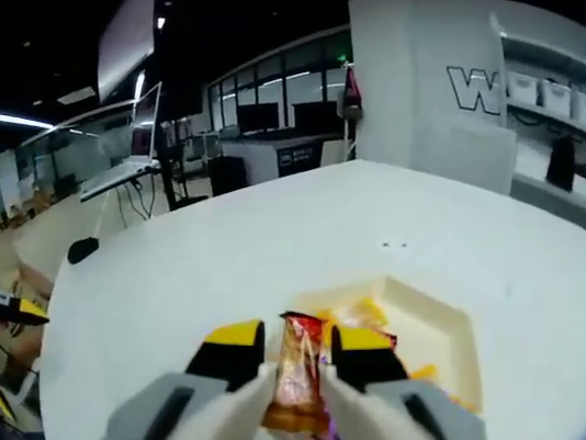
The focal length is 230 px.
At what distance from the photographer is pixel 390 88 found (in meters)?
1.925

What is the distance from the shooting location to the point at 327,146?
7.606 feet

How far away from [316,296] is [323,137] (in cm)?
228.0

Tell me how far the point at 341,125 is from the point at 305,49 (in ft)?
5.703

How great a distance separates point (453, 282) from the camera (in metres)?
0.266

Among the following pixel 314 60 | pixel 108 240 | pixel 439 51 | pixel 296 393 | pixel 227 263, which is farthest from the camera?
pixel 314 60

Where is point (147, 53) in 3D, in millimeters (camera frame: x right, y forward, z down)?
(-344, 352, -392)

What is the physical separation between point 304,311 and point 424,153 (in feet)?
7.818

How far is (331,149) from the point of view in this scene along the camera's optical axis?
235.8 centimetres

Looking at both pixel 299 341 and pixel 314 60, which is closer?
pixel 299 341

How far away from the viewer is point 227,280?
31.5 centimetres

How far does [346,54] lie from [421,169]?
197.1cm

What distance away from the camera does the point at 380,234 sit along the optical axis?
41.1 cm

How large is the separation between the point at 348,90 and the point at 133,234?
7.818 feet

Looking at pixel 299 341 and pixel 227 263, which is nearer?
pixel 299 341

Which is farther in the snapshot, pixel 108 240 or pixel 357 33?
pixel 357 33

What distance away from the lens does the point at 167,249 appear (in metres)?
0.394

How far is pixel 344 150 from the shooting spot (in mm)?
2463

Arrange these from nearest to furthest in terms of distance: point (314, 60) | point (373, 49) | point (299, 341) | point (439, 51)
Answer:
1. point (299, 341)
2. point (439, 51)
3. point (373, 49)
4. point (314, 60)

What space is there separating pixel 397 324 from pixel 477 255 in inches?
9.61

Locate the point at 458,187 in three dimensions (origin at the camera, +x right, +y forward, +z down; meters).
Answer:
(0.581, 0.654, -0.114)

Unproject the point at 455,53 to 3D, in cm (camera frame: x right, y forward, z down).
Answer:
(160.7, 137.7, -164.4)

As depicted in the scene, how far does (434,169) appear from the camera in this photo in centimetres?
200.7
